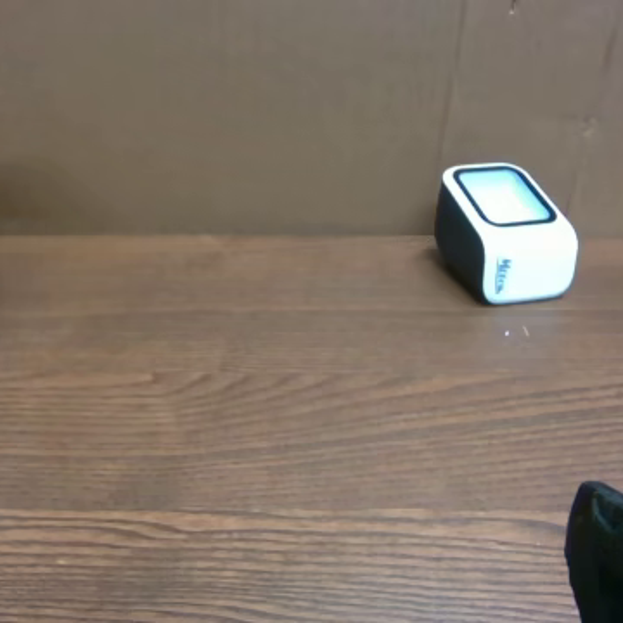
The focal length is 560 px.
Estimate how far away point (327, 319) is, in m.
0.466
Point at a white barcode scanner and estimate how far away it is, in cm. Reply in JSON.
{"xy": [506, 241], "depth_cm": 45.9}
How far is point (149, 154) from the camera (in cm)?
58.9
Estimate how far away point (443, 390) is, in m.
0.383
